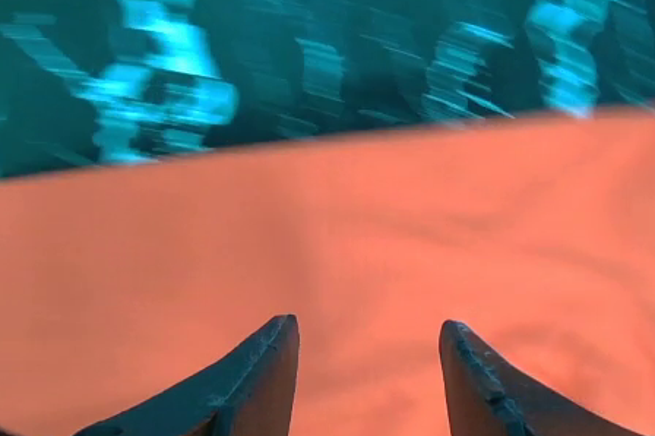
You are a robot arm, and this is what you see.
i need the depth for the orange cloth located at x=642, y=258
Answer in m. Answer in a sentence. In this image, the depth of the orange cloth located at x=642, y=258 is roughly 0.312 meters.
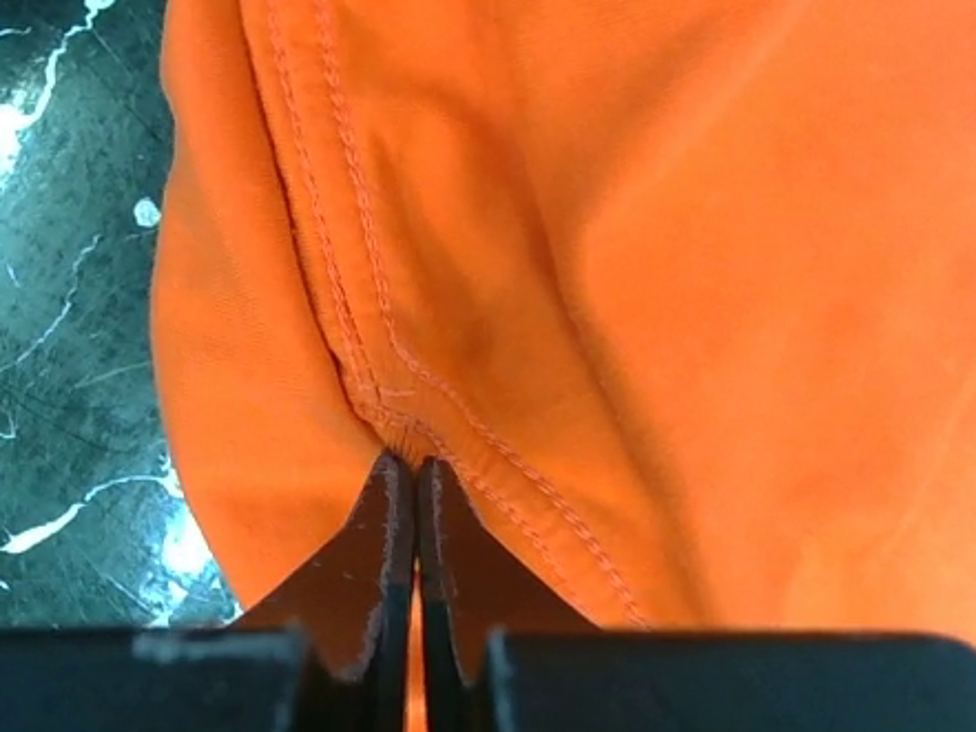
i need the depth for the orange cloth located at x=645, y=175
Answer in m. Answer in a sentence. In this image, the depth of the orange cloth located at x=645, y=175 is roughly 0.135 meters.
